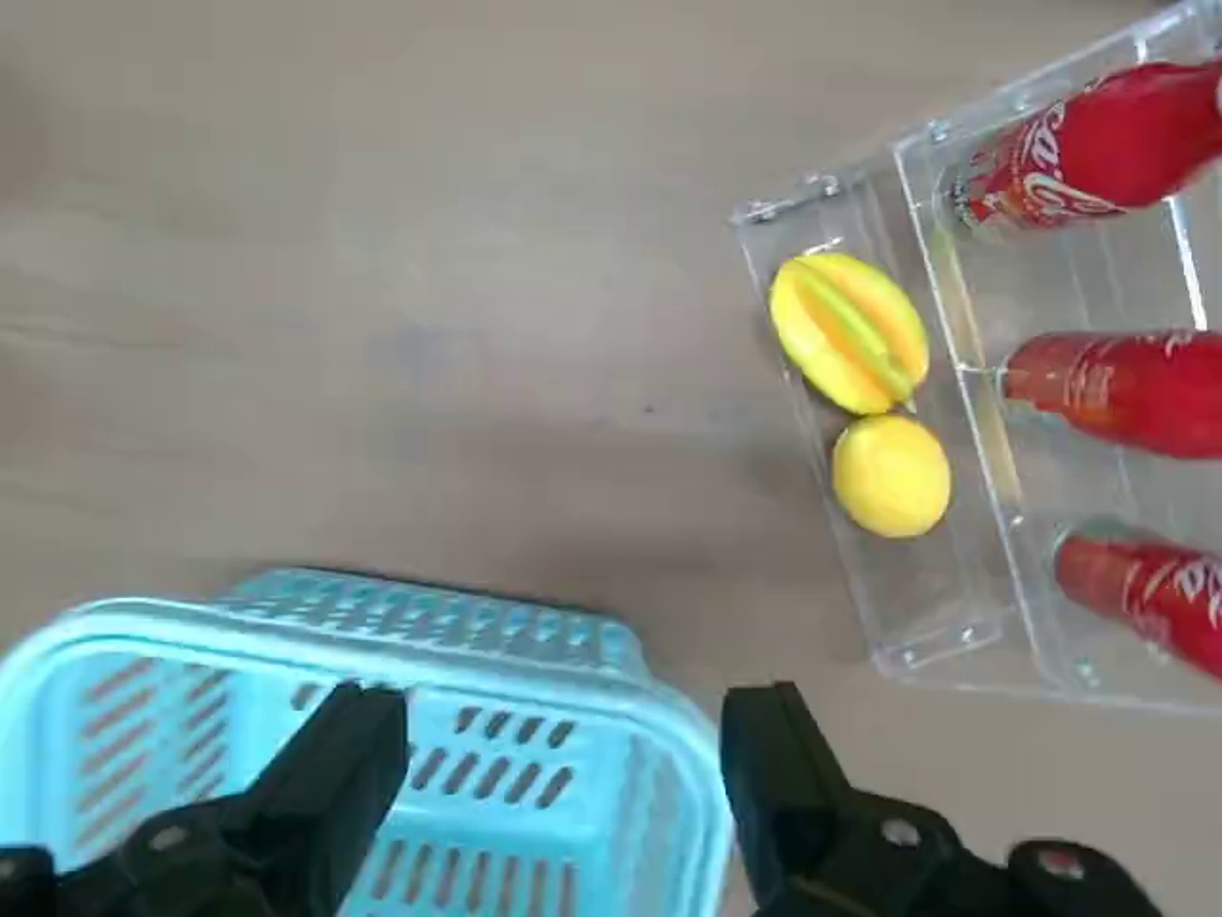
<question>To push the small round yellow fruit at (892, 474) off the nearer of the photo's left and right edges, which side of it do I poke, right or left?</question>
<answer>left</answer>
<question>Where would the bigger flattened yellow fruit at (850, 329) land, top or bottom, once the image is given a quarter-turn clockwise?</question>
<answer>bottom</answer>
